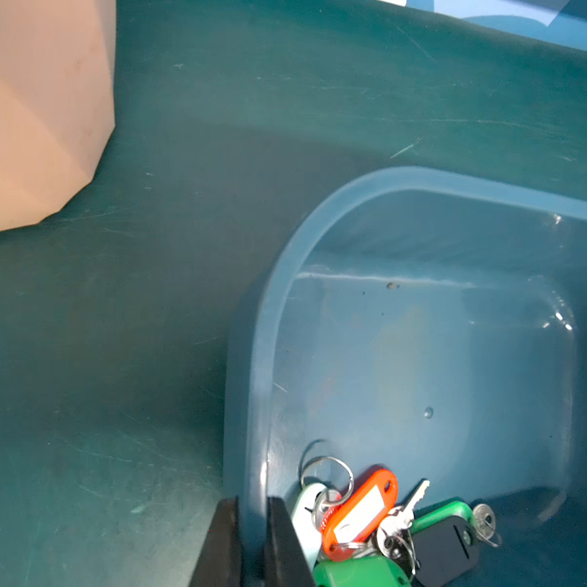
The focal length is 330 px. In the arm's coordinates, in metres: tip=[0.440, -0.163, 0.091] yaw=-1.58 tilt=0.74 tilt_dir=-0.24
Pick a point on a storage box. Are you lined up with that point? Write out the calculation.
Storage box: pixel (448, 179)
Spot straight below the gripper: (253, 494)
Gap right in the image ≈ 0.064 m
Gap up in the image ≈ 0.094 m
Image right, in the arm's axes = (cos(yaw), sin(yaw)) = (cos(-1.58), sin(-1.58)) = (-0.009, -1.000)
Image up, in the arm's axes = (-sin(yaw), cos(yaw)) = (1.000, -0.009)
Move = gap right * image right + gap up * image up = 0.064 * (-0.009, -1.000) + 0.094 * (1.000, -0.009) = (0.093, -0.065) m
New position = tip + move = (0.440, -0.163) + (0.093, -0.065) = (0.533, -0.228) m
Distance to move = sqrt(0.093^2 + (-0.065)^2) = 0.113 m
Lined up (within 0.02 m)? 0.113 >= 0.02, so no
